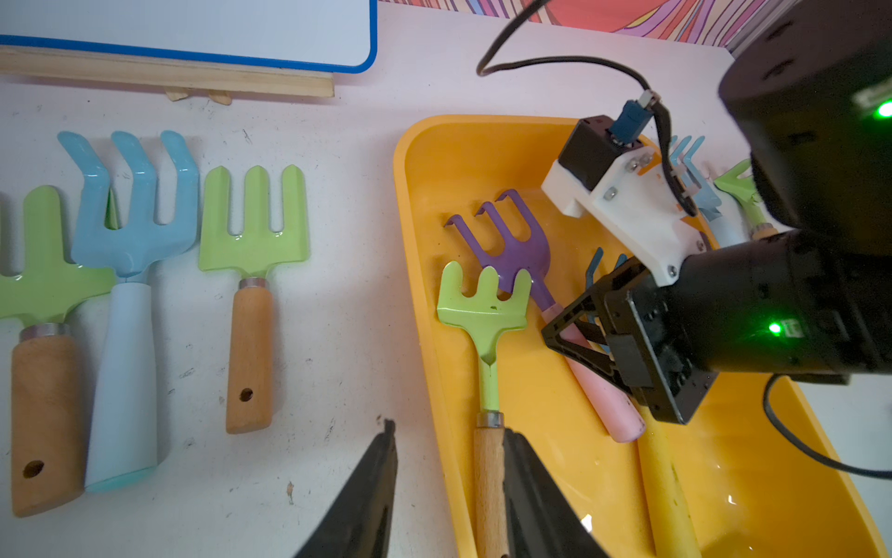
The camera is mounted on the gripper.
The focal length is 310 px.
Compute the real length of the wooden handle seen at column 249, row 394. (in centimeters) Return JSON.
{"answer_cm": 8.1}
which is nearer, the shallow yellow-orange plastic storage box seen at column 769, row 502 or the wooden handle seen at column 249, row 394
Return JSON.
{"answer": "wooden handle"}
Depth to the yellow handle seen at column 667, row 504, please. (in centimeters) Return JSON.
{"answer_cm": 21.1}
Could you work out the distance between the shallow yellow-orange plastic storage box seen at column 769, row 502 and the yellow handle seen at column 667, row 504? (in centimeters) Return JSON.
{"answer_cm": 8.3}
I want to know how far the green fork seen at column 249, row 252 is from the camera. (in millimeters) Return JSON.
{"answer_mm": 226}
